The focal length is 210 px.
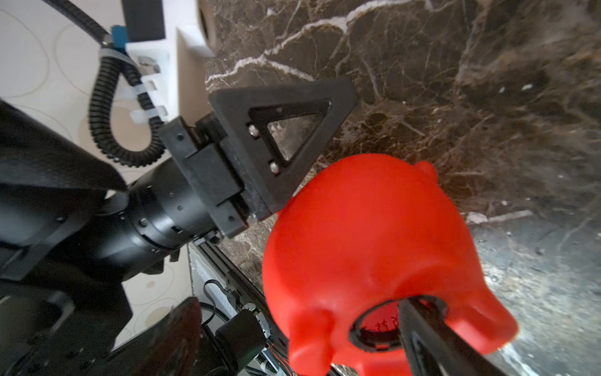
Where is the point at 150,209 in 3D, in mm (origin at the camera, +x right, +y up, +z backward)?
(-95, -13, -134)

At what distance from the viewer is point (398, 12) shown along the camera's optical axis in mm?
137

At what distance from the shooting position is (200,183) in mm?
108

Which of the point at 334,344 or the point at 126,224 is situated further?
the point at 126,224

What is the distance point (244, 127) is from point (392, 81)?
11.0 centimetres

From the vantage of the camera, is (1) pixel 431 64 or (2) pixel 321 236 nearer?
(2) pixel 321 236

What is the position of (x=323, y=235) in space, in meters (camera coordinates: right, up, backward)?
(0.011, -0.021, -0.099)

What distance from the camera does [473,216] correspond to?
0.434 feet

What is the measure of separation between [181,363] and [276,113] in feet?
0.38

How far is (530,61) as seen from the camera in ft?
0.34

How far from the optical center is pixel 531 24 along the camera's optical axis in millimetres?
102

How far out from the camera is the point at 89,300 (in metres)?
0.13

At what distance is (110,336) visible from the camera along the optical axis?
5.35 inches

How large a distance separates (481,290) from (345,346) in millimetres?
64

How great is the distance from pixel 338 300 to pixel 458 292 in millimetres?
49

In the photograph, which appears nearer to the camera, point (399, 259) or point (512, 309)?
point (399, 259)

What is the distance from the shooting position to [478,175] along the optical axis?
0.416 feet
